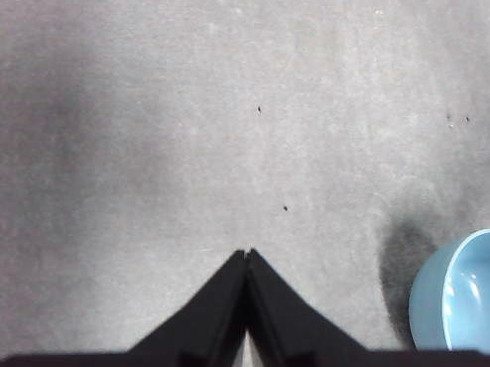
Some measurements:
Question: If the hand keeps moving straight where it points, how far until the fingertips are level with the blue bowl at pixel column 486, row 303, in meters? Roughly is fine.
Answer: It's 0.19 meters.

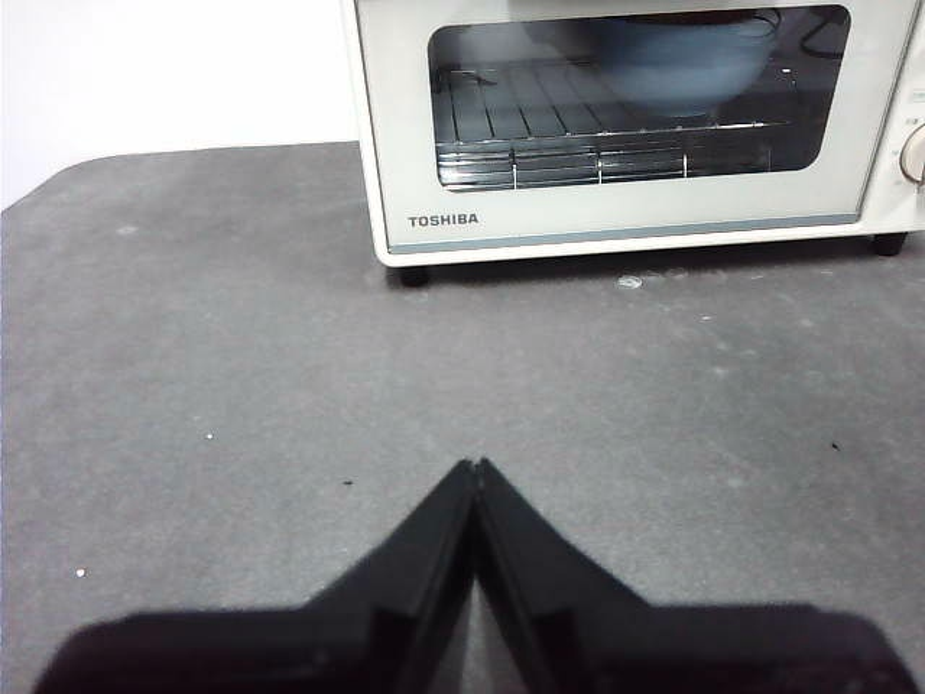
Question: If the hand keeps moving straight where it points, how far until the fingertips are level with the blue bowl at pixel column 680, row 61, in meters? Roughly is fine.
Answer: It's 0.28 meters.

